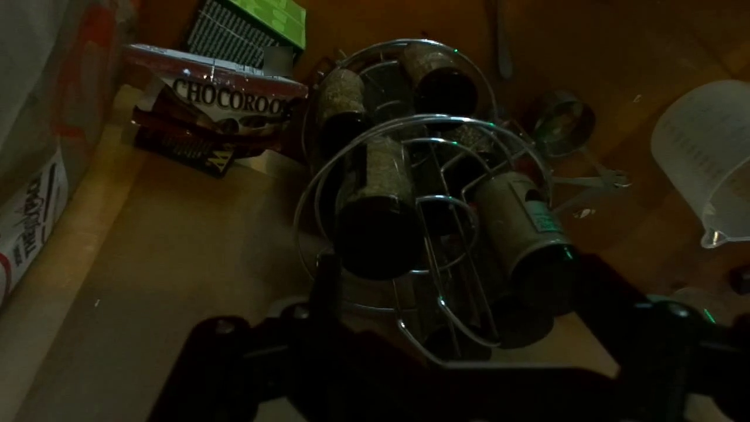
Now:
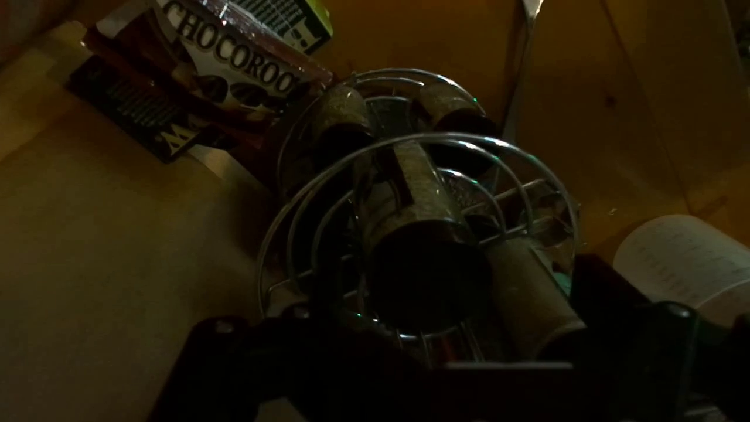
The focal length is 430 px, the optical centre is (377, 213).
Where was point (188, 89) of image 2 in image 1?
[213, 130]
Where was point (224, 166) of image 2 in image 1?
[266, 161]
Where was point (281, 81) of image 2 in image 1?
[272, 106]
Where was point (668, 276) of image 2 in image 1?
[697, 153]
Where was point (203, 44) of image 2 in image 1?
[207, 101]
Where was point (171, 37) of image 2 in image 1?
[186, 101]
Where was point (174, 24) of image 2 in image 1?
[184, 95]
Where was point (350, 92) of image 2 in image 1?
[343, 75]
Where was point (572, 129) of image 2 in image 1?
[570, 34]
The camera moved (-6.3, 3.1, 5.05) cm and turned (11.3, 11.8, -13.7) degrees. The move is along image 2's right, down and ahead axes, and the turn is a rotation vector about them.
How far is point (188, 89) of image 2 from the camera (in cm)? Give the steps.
Match in image 1: (213, 130)
Lens distortion: small
Corrected for the turn = (213, 130) rotated by (-11.3, -11.8, 13.7) degrees = (126, 161)
Shift in y = 161 − 89 = 72 px
Pixels from centre = 161 − 213 = -52 px
Depth = (focal length × move down − pixels from centre × move ahead) ÷ shift = (430 × 3.1 − (-52) × 5.05) ÷ 72 = (1333 − (-262.6)) ÷ 72 = 1595.6 ÷ 72 = 22.2 cm
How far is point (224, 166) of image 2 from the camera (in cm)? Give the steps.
Match in image 1: (266, 161)
Lens distortion: small
Corrected for the turn = (266, 161) rotated by (-11.3, -11.8, 13.7) degrees = (174, 207)
Shift in x = 174 − 224 = -50 px
Pixels from centre = 174 − 377 = -203 px
Depth = (focal length × move right − pixels from centre × move ahead) ÷ shift = (430 × (-6.3) − (-203) × 5.05) ÷ (-50) = (-2709 − (-1025.15)) ÷ (-50) = -1683.85 ÷ (-50) = 33.7 cm
